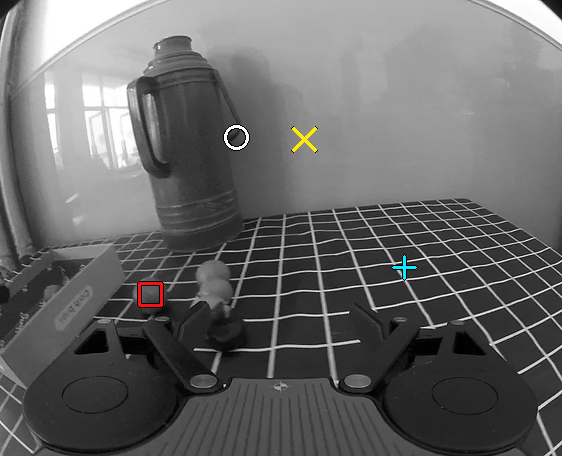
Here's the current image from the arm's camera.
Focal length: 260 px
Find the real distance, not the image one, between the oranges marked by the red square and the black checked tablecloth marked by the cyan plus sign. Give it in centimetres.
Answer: About 28.0 cm
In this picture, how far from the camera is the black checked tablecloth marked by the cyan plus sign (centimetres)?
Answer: About 27.8 cm
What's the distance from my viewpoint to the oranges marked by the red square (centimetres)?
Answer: About 24.5 cm
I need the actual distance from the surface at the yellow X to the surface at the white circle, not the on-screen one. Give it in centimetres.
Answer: About 12.6 cm
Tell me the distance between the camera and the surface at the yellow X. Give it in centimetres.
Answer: About 46.0 cm
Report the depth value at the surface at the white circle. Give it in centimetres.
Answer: About 46.1 cm
